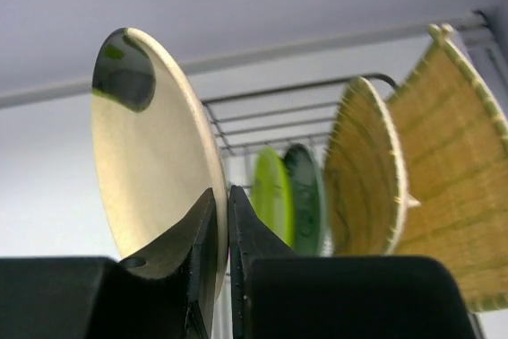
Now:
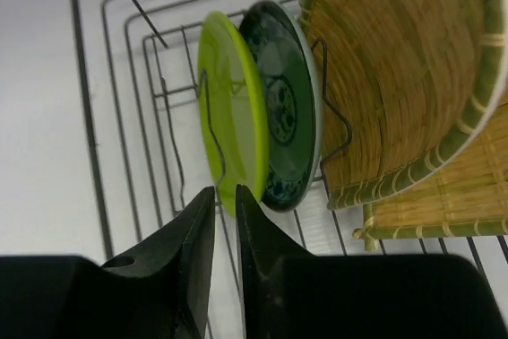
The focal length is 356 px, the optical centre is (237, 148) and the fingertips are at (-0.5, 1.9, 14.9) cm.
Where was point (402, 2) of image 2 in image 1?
[381, 159]
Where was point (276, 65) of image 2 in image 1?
[307, 180]
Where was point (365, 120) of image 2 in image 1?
[360, 227]
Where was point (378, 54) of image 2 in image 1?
[370, 185]
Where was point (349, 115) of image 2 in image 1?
[351, 221]
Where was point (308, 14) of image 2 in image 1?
[330, 151]
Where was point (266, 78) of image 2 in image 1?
[299, 186]
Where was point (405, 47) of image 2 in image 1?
[382, 184]
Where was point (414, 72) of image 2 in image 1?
[386, 201]
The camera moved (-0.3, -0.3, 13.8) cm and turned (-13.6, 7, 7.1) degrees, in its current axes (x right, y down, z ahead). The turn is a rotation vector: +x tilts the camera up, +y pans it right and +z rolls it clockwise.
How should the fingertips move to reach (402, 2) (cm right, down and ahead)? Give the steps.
Match in image 1: (381, 159)
Lens distortion: small
Without the rotation = (381, 159) rotated by (13.6, -7, -7.1) degrees = (331, 60)
Shift in x = 331 − 402 = -71 px
Pixels from centre = 331 − 237 = 94 px
Depth = (focal length × move right − pixels from centre × move ahead) ÷ shift = (356 × (-0.3) − 94 × 13.8) ÷ (-71) = (-106.8 − 1297.2) ÷ (-71) = -1404 ÷ (-71) = 19.8 cm
Right of the camera ≈ 9.4 cm
Down from the camera ≈ -8.3 cm
Offset = (right, down, depth) − fingertips = (9.4, -8.3, 19.8) − (-0.5, 1.9, 14.9) = (9.9, -10.2, 4.9) cm
Between the fingers? no
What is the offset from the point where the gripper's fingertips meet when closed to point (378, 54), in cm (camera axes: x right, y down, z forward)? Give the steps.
Match in image 1: (370, 185)
Lens distortion: small
Without the rotation = (370, 185) rotated by (13.6, -7, -7.1) degrees = (321, 87)
Shift in x = 321 − 378 = -57 px
Pixels from centre = 321 − 237 = 84 px
Depth = (focal length × move right − pixels from centre × move ahead) ÷ shift = (356 × (-0.3) − 84 × 13.8) ÷ (-57) = (-106.8 − 1159.2) ÷ (-57) = -1266 ÷ (-57) = 22.2 cm
Right of the camera = (x − centre x) × depth ÷ focal length = (378 − 237) × 22.2 ÷ 356 = 8.8 cm
Down from the camera = (y − centre y) × depth ÷ focal length = (54 − 148) × 22.2 ÷ 356 = -5.9 cm
Offset = (right, down, depth) − fingertips = (8.8, -5.9, 22.2) − (-0.5, 1.9, 14.9) = (9.3, -7.8, 7.3) cm
Between the fingers? no
